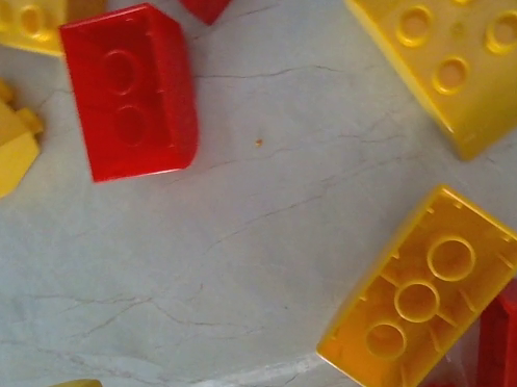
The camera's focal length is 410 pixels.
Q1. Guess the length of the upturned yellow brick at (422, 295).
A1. My estimate is 64 mm.

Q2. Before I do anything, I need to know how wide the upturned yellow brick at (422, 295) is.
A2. Close to 33 mm.

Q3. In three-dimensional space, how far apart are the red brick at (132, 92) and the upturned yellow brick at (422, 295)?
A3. The distance is about 108 mm.

